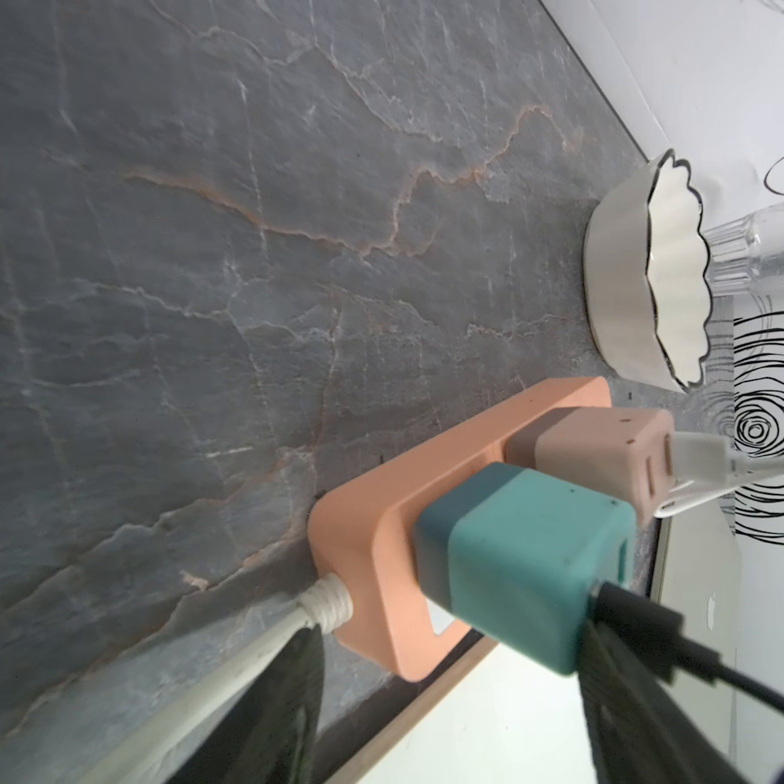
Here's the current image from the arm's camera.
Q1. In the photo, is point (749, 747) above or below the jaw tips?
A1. Below

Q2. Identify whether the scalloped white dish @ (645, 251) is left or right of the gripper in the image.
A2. Right

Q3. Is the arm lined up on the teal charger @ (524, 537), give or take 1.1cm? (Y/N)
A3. N

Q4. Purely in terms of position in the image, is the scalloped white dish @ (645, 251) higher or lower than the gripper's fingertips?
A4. Higher

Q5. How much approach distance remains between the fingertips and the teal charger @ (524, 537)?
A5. Approximately 15mm

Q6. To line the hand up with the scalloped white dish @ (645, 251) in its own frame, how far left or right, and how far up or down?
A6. Right 106mm / up 47mm

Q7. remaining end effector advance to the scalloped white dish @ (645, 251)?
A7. Approximately 177mm

